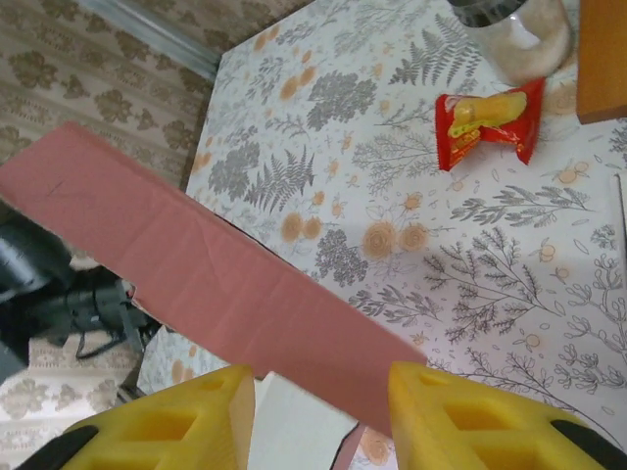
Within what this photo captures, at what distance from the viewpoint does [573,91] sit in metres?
0.308

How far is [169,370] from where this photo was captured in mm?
651

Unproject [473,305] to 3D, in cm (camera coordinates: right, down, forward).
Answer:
(13.3, 6.0, 32.2)

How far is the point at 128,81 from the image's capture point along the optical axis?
30.45 inches

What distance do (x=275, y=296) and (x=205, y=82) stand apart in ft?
2.945

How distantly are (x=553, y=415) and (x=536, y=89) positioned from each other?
328mm

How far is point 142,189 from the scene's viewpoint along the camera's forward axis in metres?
0.109

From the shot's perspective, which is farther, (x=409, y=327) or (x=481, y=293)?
(x=409, y=327)

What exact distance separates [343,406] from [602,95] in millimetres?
302

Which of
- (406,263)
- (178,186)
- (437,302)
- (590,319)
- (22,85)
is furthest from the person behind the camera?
(178,186)

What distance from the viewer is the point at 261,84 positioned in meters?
0.673

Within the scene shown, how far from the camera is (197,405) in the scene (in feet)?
0.231

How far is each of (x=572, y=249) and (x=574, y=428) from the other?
0.877 ft

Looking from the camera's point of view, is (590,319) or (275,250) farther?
(275,250)

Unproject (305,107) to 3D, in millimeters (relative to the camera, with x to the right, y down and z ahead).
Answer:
(-17, -188, 562)

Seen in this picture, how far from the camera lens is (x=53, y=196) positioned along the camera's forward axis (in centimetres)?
9.9

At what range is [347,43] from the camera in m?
0.530

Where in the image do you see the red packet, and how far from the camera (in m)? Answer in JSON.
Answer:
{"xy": [490, 121], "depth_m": 0.308}
